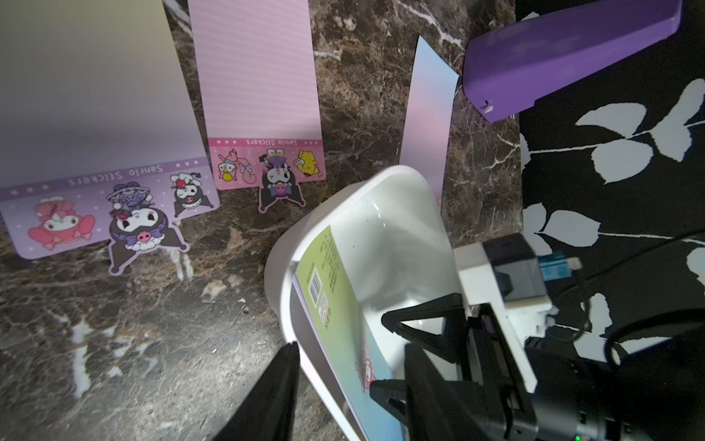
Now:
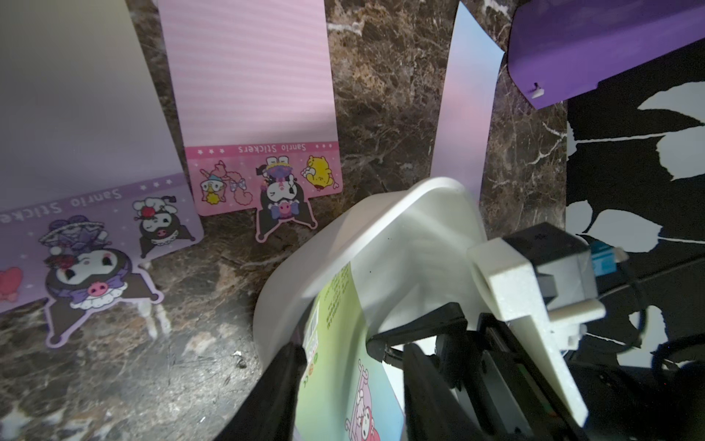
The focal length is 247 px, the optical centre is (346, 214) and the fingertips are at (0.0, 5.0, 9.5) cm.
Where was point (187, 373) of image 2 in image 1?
[204, 311]
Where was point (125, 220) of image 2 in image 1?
[164, 188]
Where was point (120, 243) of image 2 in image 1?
[161, 204]
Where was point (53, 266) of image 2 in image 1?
[115, 217]
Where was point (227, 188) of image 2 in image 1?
[237, 170]
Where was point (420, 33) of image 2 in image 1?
[387, 60]
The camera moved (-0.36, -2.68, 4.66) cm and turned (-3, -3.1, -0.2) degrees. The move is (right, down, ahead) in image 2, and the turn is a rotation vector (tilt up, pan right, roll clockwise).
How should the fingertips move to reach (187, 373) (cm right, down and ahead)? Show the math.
Same point in image 1: (204, 311)
Lens distortion: small
Corrected for the turn = (204, 311) rotated by (3, 3.1, 0.2) degrees = (223, 293)
Disparity in y = 293 - 373 = -80 px
Pixels from centre = 293 - 214 = 79 px
Depth = (focal length × move down - pixels from centre × move ahead) / disparity = (247 × (-2.68) - 79 × 4.66) / (-80) = (-661.96 - 368.14) / (-80) = -1030.1 / (-80) = 12.9 cm
Right of the camera ≈ -8.3 cm
Down from the camera ≈ 7.8 cm
From the fingertips = (right, down, depth) - fingertips = (-8.3, 7.8, 12.9) - (0.0, 5.0, 9.5) = (-8.3, 2.8, 3.4) cm
Is that point where the fingertips would close? no
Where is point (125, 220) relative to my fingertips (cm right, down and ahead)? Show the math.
Same point in image 1: (164, 188)
Lens distortion: small
Corrected for the turn = (164, 188) rotated by (3, 3.1, 0.2) degrees = (183, 175)
Disparity in x = 183 - 125 = 58 px
Pixels from centre = 183 - 346 = -163 px
Depth = (focal length × move right - pixels from centre × move ahead) / disparity = (247 × (-0.36) - (-163) × 4.66) / 58 = (-88.92 - (-759.58)) / 58 = 670.66 / 58 = 11.6 cm
Right of the camera = (x - centre x) × depth / focal length = (125 - 346) × 11.6 / 247 = -10.4 cm
Down from the camera = (y - centre y) × depth / focal length = (220 - 214) × 11.6 / 247 = 0.3 cm
From the fingertips = (right, down, depth) - fingertips = (-10.4, 0.3, 11.6) - (0.0, 5.0, 9.5) = (-10.4, -4.7, 2.1) cm
Is that point where the fingertips would close? no
